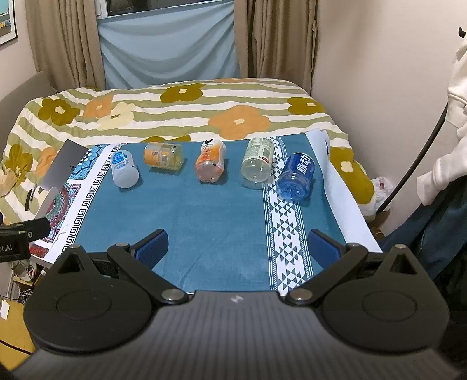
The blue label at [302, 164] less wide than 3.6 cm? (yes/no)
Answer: No.
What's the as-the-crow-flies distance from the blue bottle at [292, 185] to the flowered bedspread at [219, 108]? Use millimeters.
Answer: Roughly 803 mm.
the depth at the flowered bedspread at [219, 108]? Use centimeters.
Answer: Roughly 108.7 cm.
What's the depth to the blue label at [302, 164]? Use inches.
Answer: Roughly 16.6 in.
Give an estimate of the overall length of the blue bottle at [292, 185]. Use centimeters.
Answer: Roughly 10.2 cm.
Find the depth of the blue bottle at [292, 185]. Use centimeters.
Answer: Roughly 40.4 cm.
